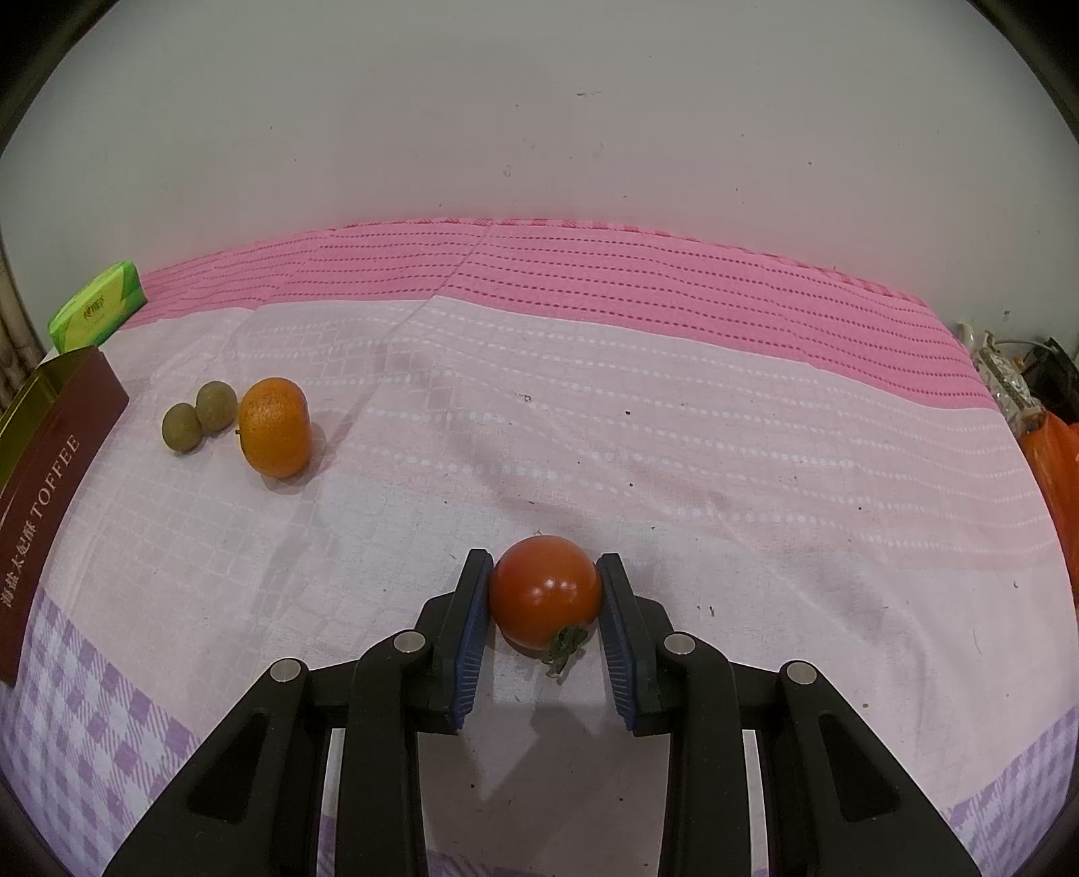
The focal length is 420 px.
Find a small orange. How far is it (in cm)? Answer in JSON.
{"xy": [275, 428], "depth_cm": 12.8}
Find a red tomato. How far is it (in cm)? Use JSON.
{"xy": [545, 583], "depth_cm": 9.9}
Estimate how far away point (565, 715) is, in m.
0.100
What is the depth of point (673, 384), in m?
0.189
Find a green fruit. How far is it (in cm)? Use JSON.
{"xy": [215, 403], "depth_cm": 15.4}
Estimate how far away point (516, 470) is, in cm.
15.2
